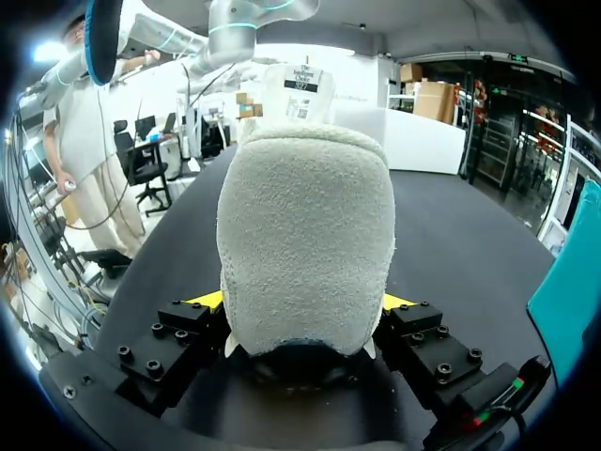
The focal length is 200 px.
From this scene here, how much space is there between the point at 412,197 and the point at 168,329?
0.352m

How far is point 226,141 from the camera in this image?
151.76 inches

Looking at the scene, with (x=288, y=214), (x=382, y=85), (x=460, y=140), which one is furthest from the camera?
(x=382, y=85)

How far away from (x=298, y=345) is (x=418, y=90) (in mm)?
4135

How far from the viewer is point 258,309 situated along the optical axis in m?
0.063

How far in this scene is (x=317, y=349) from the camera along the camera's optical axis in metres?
0.062

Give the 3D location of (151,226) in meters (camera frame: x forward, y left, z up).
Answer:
(1.516, 1.430, -0.055)

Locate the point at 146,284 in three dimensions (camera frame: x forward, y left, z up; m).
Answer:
(0.135, 0.142, -0.058)

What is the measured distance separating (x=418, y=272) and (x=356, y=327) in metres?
0.128

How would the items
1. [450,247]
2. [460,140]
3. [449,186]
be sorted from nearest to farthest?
[450,247] → [449,186] → [460,140]

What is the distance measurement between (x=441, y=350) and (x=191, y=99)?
2242mm

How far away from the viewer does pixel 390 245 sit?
0.066 meters

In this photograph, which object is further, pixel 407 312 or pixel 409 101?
pixel 409 101

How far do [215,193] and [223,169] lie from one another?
0.128 meters

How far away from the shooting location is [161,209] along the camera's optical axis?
1.651m

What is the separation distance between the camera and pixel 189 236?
19.8cm

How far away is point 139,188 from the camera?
2.012m

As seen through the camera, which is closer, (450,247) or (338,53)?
(450,247)

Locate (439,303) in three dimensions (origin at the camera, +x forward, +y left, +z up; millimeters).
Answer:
(125, -115, -68)

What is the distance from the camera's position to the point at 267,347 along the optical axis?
0.214ft

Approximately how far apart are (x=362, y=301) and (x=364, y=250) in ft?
0.061

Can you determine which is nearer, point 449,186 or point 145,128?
point 449,186

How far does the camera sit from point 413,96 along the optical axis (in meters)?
3.035
